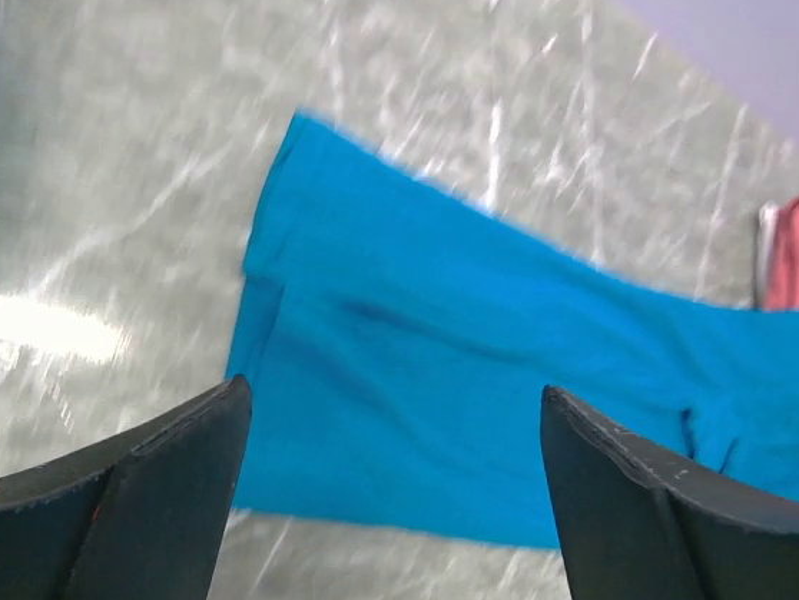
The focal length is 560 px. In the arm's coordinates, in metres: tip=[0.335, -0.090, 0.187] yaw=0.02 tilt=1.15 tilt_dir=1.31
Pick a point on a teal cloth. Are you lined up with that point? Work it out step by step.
Teal cloth: at (407, 324)
Spot straight below the gripper: (234, 414)
Gap right in the image ≈ 0.100 m
Gap up in the image ≈ 0.059 m
Image right, in the arm's axes = (cos(yaw), sin(yaw)) = (cos(0.02), sin(0.02)) = (1.000, 0.020)
Image up, in the arm's axes = (-sin(yaw), cos(yaw)) = (-0.020, 1.000)
Move = gap right × image right + gap up × image up = 0.100 × (1.000, 0.020) + 0.059 × (-0.020, 1.000) = (0.099, 0.061) m
Goal = tip + move = (0.335, -0.090) + (0.099, 0.061) = (0.434, -0.029) m
Length of the move = √(0.099² + 0.061²) = 0.116 m
Lined up (within 0.02 m)? 0.116 ≥ 0.02, so no
